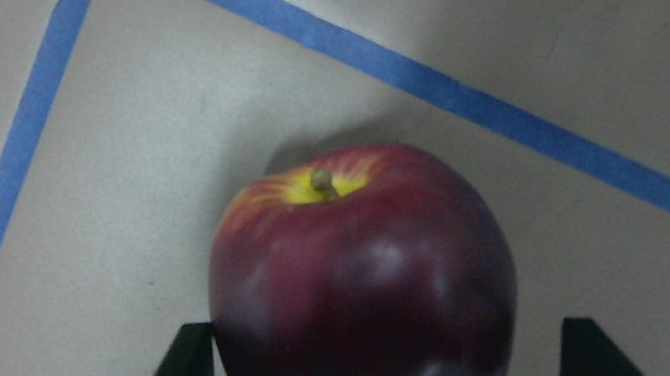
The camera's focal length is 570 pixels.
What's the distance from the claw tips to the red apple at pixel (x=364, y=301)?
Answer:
I'd put it at 1.5 inches.
